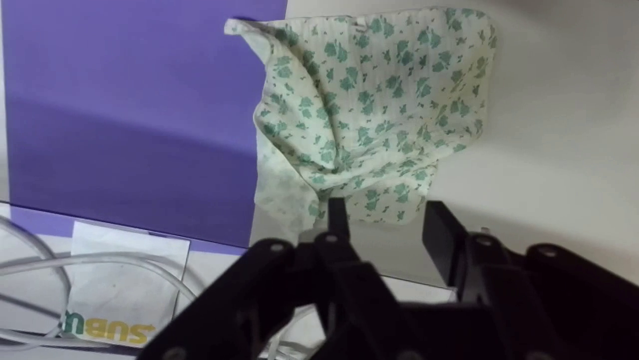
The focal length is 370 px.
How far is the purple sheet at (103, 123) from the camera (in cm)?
37.6
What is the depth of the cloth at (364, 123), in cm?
44.4
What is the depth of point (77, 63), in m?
0.371
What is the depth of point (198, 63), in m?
0.385
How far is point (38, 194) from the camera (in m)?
0.404
